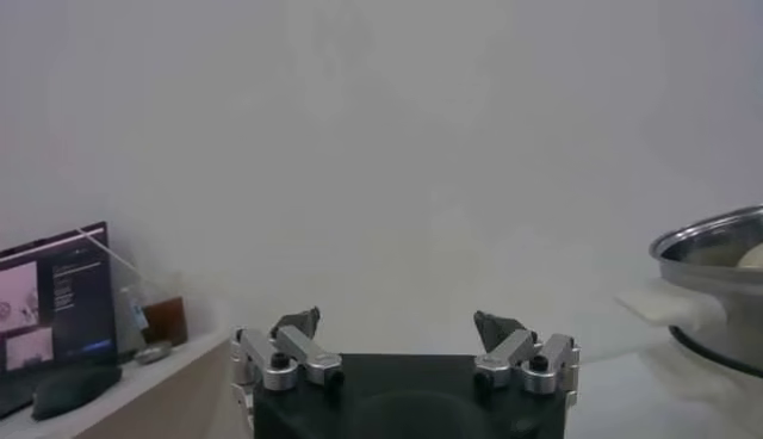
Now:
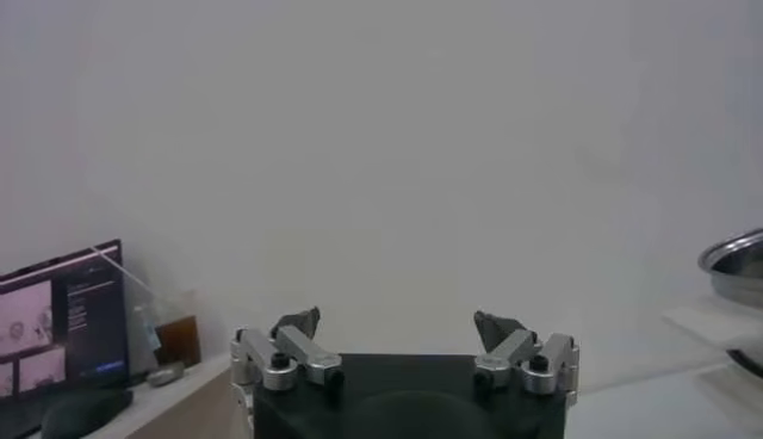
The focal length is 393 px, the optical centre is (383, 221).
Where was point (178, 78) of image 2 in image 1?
[162, 60]
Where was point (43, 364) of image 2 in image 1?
[30, 343]
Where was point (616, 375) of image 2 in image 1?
[583, 354]
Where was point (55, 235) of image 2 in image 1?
[39, 217]
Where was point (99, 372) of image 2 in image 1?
[87, 351]
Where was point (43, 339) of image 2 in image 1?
[30, 319]
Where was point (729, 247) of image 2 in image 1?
[678, 236]
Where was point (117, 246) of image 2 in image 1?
[103, 228]
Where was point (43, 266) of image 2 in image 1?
[28, 247]
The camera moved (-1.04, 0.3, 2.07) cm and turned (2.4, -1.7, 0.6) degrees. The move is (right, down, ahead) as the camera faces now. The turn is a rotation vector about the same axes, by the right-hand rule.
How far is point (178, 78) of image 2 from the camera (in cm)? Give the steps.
Same point in image 1: (162, 60)
Lens distortion: small
Corrected for the turn = (162, 60) rotated by (-2.4, 1.7, -0.6) degrees = (179, 83)
Shift in y = 83 - 78 = 5 px, too small to triangulate
Depth ~ 70.4 cm
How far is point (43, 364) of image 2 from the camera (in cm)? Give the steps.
Same point in image 1: (30, 343)
Lens distortion: small
Corrected for the turn = (30, 343) rotated by (-2.4, 1.7, -0.6) degrees = (47, 361)
Shift in x = 47 - 43 = 4 px, too small to triangulate
Depth ~ 69.9 cm
